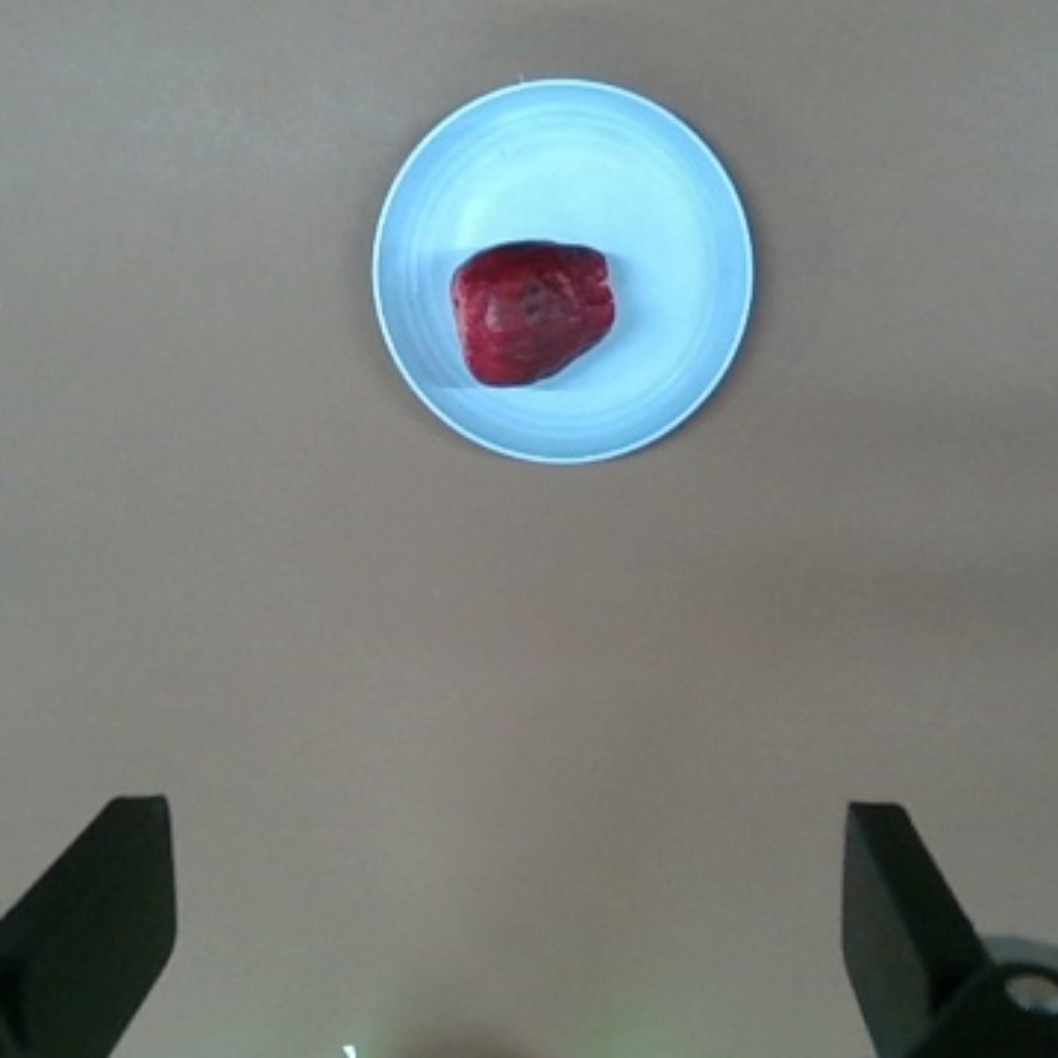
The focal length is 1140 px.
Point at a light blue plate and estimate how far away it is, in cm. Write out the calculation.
Location: (559, 160)
Endpoints: (562, 80), (562, 462)
Size in pixels = 462 − 80 = 382 px
True size ≈ 19.8 cm
Distance = focal length × true size ÷ size in pixels = 1140 × 19.8 ÷ 382 = 59.1 cm
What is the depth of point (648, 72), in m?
0.594
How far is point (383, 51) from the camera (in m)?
0.598
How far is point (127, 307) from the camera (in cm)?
62.7
